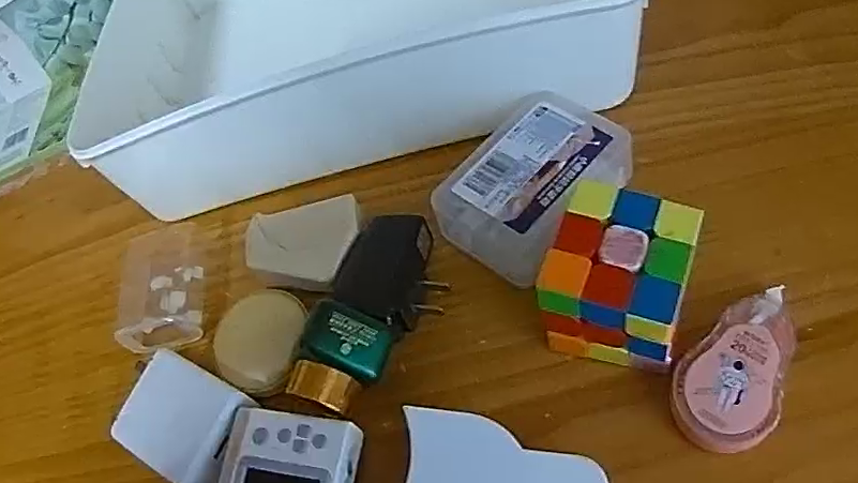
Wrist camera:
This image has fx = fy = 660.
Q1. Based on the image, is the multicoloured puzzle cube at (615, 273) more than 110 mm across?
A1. No

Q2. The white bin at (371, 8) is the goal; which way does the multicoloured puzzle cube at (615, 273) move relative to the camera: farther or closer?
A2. farther

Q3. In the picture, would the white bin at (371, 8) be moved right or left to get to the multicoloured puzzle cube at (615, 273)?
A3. right

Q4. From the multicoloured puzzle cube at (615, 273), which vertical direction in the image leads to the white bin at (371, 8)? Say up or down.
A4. up

